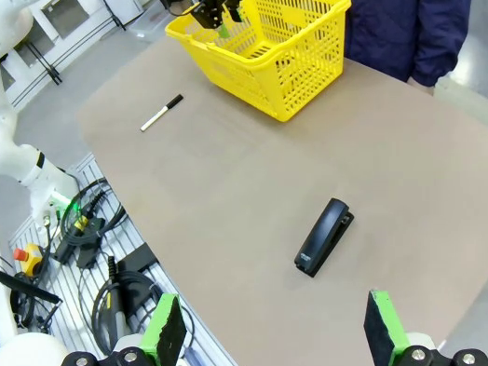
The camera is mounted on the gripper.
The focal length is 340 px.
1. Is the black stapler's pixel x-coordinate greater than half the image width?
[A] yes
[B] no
A
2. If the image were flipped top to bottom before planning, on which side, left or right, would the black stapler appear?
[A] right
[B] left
A
